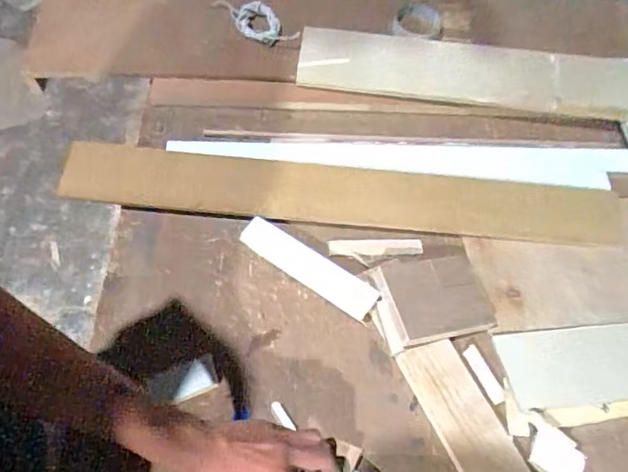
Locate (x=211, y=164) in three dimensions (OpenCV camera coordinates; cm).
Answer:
(-14.7, -10.2, 73.8)

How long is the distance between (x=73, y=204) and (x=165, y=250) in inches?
39.97

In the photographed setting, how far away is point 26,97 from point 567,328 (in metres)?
1.801

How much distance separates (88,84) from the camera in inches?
69.55

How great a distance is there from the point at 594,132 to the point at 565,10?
24.3cm

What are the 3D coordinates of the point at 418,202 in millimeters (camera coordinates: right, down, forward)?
(148, -47, 730)

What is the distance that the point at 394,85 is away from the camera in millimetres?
825

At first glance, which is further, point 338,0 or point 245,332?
point 338,0

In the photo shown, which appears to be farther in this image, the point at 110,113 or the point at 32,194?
the point at 110,113

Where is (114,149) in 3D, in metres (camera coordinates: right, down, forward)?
(-0.285, -0.123, 0.734)

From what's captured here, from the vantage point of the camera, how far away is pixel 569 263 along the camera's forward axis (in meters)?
0.704

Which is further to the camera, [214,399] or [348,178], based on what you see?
[348,178]

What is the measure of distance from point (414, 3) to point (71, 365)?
79.0 cm

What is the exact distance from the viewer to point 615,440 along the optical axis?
0.600m

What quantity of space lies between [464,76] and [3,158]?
1501 millimetres

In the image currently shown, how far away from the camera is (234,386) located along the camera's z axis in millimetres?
611

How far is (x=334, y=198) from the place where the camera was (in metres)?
0.728

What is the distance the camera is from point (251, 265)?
69.7 cm

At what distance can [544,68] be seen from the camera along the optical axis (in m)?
0.824

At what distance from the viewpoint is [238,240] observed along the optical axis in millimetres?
707

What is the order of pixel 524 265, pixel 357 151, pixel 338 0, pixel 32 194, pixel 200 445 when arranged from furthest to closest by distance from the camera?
pixel 32 194, pixel 338 0, pixel 357 151, pixel 524 265, pixel 200 445

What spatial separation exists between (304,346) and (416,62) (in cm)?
49.3

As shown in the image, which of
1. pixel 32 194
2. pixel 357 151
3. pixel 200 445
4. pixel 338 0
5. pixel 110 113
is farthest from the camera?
pixel 110 113
